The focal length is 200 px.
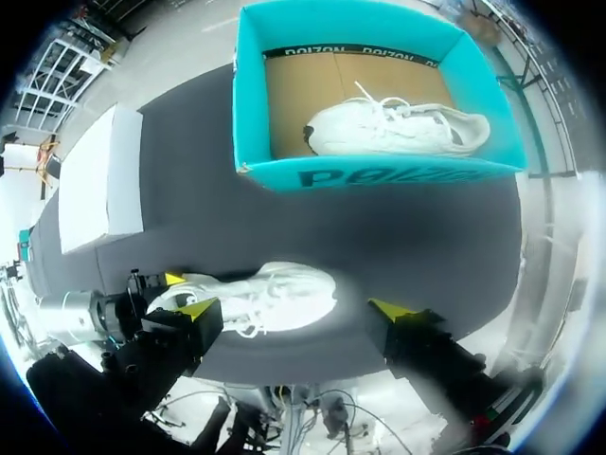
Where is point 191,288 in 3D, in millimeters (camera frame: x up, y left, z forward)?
(-86, 151, 252)

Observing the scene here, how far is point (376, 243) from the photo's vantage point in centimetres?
30.6

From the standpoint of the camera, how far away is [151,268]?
0.34 meters

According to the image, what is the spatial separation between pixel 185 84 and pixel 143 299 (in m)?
0.45

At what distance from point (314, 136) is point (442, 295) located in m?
0.37

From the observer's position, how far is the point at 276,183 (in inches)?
9.23

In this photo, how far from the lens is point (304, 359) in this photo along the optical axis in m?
0.33

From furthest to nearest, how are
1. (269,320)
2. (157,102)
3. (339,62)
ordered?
1. (157,102)
2. (339,62)
3. (269,320)

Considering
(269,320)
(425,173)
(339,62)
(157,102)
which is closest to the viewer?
(425,173)

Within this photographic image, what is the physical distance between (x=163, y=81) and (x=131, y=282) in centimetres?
46.6

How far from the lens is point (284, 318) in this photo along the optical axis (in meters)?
0.25

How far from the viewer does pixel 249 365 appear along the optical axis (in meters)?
0.34

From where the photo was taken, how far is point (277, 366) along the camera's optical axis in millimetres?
336

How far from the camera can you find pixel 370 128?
8.60 inches

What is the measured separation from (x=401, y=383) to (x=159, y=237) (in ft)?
6.24

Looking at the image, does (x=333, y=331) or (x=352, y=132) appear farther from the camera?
(x=333, y=331)

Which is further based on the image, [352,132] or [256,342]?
[256,342]

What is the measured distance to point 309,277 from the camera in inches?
10.57

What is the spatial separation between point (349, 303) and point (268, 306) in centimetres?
14.8

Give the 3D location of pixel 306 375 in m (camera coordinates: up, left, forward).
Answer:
(-0.305, -0.020, 0.334)

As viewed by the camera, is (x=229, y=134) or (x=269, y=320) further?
(x=229, y=134)

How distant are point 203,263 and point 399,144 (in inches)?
14.29

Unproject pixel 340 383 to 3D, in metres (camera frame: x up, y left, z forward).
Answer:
(-0.841, -0.239, 0.833)
